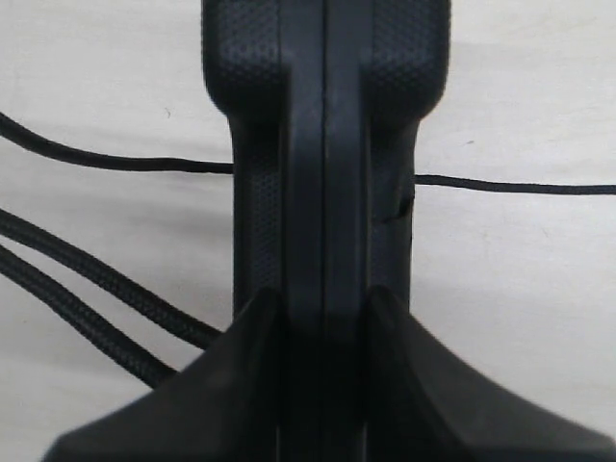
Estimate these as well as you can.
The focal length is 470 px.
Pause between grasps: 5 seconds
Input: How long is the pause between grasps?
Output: 5 seconds
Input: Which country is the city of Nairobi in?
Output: Kenya
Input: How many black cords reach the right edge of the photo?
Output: One
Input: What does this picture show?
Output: It shows a close view of a dark gripper over a black textured object and some black cords on a pale surface.
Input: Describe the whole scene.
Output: A black object with a textured surface rests on a pale, lightly marked surface, with black cords running out to the left and right. Dark gripper parts cover much of the middle and bottom of the view, and they look blurry near the bottom edge.
Input: Do you think the point at (172, 118) or the point at (289, 395) is closer to the camera?
Output: the point at (289, 395)
Input: Tell me the distance between the camera and the point @ (322, 144).
Output: 10.7 cm
